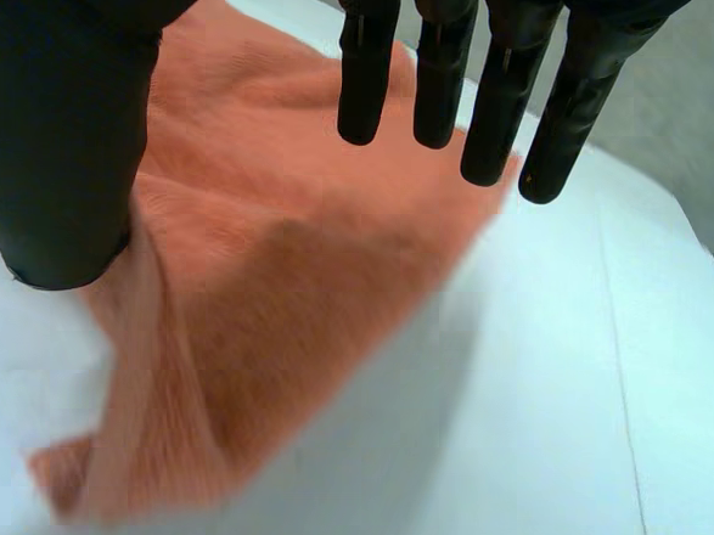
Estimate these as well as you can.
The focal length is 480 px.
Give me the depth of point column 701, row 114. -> Looks like 54.7 centimetres.
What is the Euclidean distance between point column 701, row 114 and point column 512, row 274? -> They're about 44.9 centimetres apart.
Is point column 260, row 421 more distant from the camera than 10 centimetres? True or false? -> true
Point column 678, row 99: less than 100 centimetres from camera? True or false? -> true
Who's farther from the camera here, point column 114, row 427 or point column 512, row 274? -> Point column 512, row 274 lies farther out.
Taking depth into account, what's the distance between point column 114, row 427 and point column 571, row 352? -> I'd say 20.5 centimetres.
